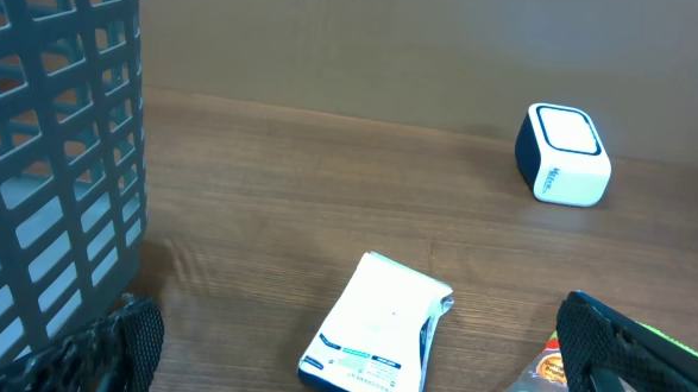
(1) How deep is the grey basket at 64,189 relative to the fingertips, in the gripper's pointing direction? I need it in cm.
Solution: ~9.6 centimetres
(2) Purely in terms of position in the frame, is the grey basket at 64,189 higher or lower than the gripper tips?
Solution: Higher
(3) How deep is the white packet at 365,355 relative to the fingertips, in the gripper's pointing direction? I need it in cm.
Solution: ~10.2 centimetres
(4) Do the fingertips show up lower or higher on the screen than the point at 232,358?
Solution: Higher
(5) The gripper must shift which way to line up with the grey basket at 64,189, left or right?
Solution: Left
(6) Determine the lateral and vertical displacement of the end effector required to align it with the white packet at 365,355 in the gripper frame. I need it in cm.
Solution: Right: 0.3 centimetres and down: 14.0 centimetres
